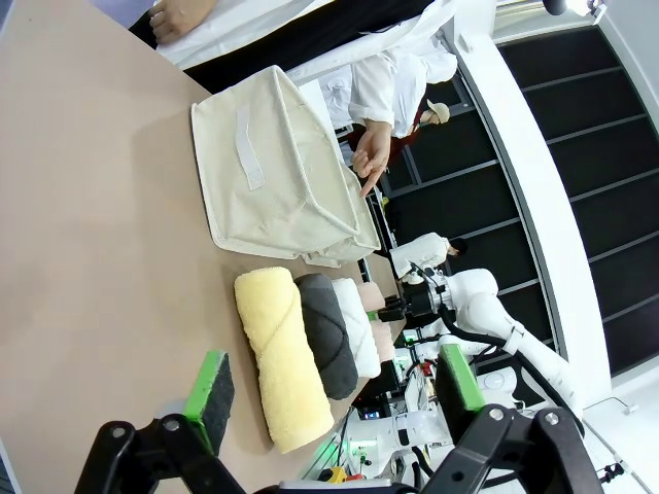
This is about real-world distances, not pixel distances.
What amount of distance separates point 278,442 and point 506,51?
4.88 metres

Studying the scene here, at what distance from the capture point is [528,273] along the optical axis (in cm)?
398.8

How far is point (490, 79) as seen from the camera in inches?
153.24

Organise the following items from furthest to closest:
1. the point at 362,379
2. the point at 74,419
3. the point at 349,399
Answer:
the point at 362,379, the point at 349,399, the point at 74,419

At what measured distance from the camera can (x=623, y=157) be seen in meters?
3.38

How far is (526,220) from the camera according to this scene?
12.775 feet

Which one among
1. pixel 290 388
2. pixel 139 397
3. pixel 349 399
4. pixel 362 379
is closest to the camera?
pixel 139 397

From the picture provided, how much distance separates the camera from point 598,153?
3488 mm

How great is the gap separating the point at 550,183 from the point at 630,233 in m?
1.22

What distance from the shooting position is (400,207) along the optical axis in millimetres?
4366

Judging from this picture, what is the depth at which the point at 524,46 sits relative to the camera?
3.72 m

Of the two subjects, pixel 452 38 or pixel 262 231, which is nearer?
pixel 262 231

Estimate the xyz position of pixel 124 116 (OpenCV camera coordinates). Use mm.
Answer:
(-216, -144, 335)

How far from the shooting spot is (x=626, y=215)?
11.157ft

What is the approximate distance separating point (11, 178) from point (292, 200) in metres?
0.30

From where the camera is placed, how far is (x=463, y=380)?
118mm

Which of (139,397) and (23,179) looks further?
(139,397)

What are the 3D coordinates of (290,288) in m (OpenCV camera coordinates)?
(-0.047, 0.043, 0.454)

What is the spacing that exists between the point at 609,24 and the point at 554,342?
4103mm

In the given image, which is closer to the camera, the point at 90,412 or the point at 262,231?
the point at 90,412

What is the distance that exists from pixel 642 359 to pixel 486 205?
2838 millimetres

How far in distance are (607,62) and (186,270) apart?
534.7 centimetres

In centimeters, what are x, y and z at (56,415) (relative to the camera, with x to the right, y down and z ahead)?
(-17.6, 10.4, 17.8)
